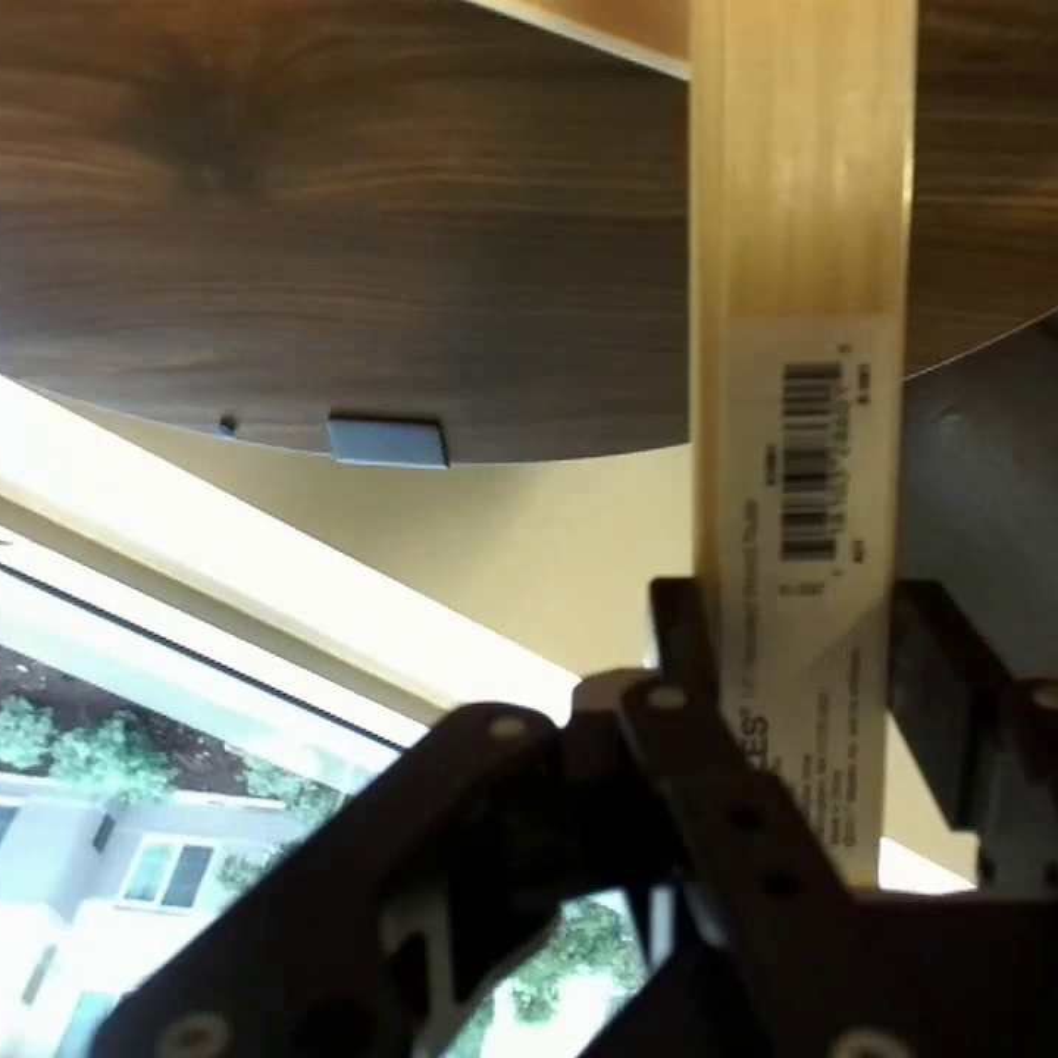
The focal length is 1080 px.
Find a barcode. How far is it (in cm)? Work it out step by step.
Position in the image: (814, 379)
Edges: (809, 560), (811, 363)
Size in pixels = sqrt((811 - 809)^2 + (560 - 363)^2) = 197 px
Physical size: about 2.9 cm
Distance from the camera = focal length * physical size / size in pixels = 1080 * 2.9 / 197 = 15.9 cm
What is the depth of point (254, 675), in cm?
98.9
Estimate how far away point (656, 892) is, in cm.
11.2
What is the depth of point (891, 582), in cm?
16.2
